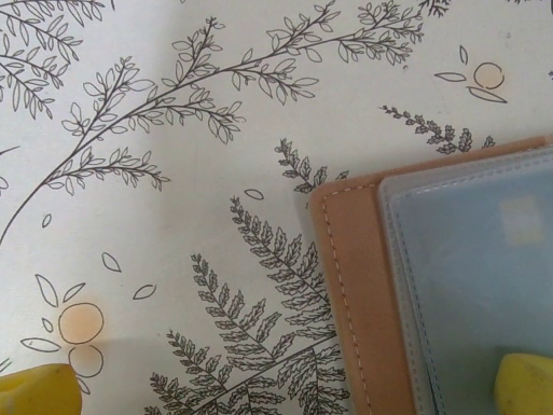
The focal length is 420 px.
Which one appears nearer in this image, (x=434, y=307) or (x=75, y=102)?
(x=434, y=307)

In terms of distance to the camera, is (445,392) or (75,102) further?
(75,102)

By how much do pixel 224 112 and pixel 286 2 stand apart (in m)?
0.035

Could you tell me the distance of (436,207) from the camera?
0.098 metres

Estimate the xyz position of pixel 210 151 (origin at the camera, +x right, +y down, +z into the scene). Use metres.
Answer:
(-0.018, -0.015, 0.114)

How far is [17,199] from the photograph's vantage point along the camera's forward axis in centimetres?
11.7

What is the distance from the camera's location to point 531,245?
95mm

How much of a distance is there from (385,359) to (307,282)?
0.088 ft

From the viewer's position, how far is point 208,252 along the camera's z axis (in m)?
0.111

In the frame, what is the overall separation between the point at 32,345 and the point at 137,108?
71mm

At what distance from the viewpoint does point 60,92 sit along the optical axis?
0.394ft

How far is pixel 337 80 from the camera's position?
0.371 ft

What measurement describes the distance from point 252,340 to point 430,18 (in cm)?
9.7

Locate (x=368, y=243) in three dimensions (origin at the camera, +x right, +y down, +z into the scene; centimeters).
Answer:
(2.2, 0.9, 10.3)

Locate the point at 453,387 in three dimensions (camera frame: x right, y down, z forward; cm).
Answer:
(4.3, 4.3, 9.8)

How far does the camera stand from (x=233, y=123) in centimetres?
11.4

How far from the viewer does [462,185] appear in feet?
0.320

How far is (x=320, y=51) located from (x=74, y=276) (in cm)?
9.0

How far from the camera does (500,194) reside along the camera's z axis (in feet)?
0.316

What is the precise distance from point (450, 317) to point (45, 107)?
122 mm

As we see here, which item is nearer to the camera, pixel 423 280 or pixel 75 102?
pixel 423 280
